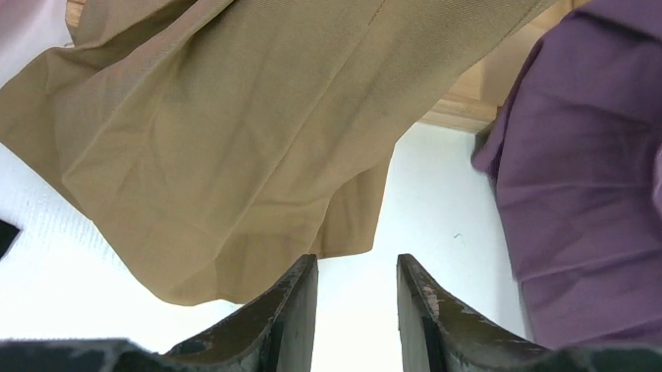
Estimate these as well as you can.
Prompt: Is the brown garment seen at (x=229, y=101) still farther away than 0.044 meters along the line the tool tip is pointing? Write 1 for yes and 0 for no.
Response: 1

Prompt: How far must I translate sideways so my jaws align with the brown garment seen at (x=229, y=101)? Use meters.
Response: Left: 0.066 meters.

